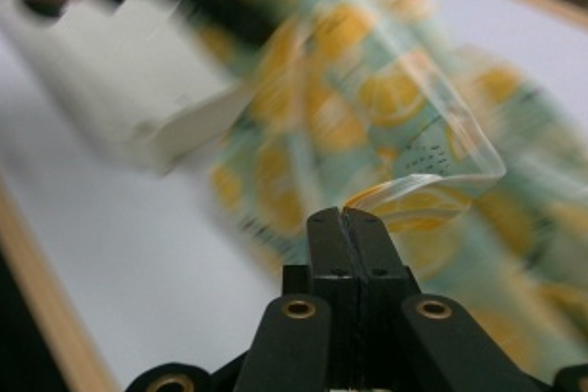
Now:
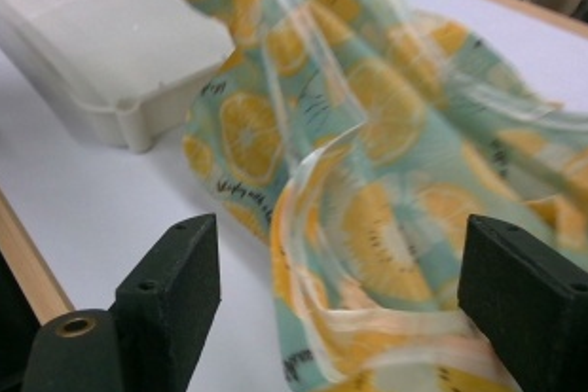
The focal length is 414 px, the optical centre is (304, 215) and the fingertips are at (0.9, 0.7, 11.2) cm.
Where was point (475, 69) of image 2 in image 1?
[526, 125]
